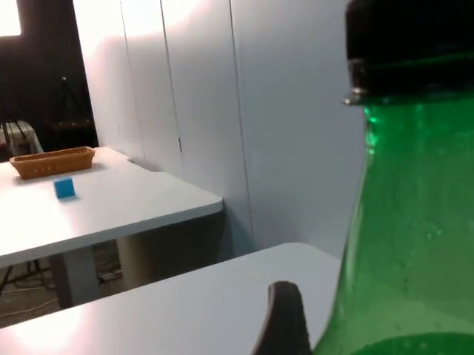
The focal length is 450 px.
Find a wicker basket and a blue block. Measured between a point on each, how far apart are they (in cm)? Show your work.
Wicker basket: pixel (54, 162), depth ≈ 167.5 cm
Blue block: pixel (64, 188), depth ≈ 132.3 cm
Gap in the image plane ≈ 19.5 cm
Depth gap = 167.5 - 132.3 = 35.2 cm
Total distance = sqrt(gap in the image plane^2 + depth gap^2) = sqrt(19.5^2 + 35.2^2) = 40.2 cm
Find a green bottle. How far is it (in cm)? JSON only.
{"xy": [404, 245], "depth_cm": 10.6}
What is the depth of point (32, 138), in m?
3.773
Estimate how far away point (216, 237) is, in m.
1.181
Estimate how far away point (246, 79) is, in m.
0.871
